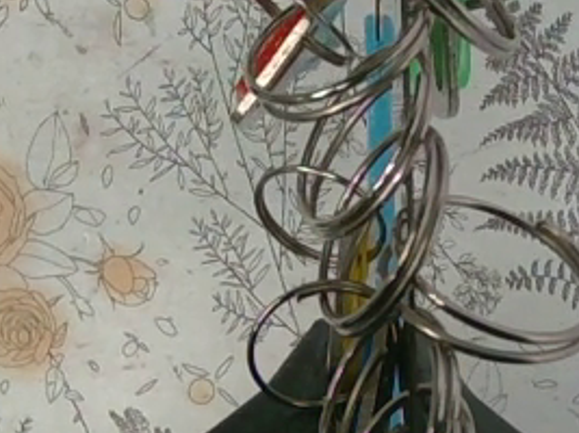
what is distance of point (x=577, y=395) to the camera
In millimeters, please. ~308 mm
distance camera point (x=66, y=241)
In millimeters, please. ~293 mm
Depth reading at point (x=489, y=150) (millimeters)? ~302 mm
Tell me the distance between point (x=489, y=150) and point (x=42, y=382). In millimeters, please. ~174 mm
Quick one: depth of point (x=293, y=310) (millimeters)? ~299 mm
